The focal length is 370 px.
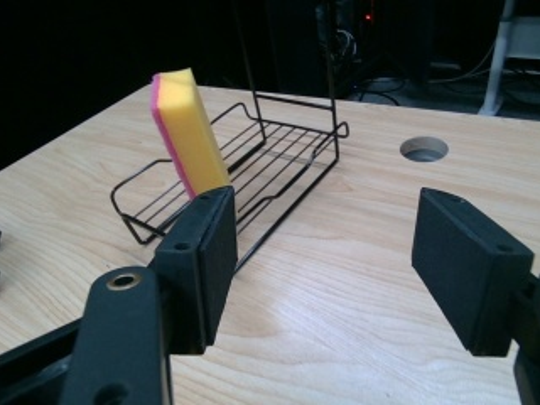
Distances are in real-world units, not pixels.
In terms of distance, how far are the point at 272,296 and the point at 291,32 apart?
4.664 feet

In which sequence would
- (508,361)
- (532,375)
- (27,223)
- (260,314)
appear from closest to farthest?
(532,375) → (508,361) → (260,314) → (27,223)

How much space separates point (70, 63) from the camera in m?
0.992

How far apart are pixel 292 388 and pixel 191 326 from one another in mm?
183

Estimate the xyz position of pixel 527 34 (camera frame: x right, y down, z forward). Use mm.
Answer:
(950, -621, 1279)

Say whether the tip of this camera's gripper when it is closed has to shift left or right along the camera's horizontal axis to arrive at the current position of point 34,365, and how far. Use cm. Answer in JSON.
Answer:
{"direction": "left", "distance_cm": 5.7}

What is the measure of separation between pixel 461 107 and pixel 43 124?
5.309ft

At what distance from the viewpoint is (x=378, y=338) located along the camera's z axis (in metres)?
0.241

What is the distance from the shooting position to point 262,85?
5.801 ft

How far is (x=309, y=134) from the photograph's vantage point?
460 mm

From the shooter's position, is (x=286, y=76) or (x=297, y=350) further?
(x=286, y=76)

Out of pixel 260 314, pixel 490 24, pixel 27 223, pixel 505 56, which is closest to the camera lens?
pixel 260 314

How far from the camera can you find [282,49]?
154.1 centimetres

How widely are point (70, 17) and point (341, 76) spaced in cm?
119.8

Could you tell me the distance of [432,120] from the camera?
423 mm

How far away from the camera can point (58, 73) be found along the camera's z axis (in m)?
0.966

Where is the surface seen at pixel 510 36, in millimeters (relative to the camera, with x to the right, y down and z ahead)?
(904, -625, 1306)

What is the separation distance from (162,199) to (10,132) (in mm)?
675

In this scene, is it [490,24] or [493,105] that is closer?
[493,105]

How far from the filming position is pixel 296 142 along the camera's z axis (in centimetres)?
45.3

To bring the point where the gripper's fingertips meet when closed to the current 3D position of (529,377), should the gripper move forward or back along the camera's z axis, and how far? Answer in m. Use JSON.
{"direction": "back", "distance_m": 0.049}

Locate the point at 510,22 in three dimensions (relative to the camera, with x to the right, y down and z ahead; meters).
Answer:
(0.884, -0.661, 1.277)

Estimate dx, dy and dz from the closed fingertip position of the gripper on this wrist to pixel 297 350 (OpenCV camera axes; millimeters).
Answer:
(2, 94, 137)

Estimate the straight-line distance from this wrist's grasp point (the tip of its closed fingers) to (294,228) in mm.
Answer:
228

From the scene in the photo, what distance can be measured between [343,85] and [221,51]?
1.952ft

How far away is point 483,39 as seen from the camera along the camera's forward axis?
1628mm

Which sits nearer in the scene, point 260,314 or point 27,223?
point 260,314
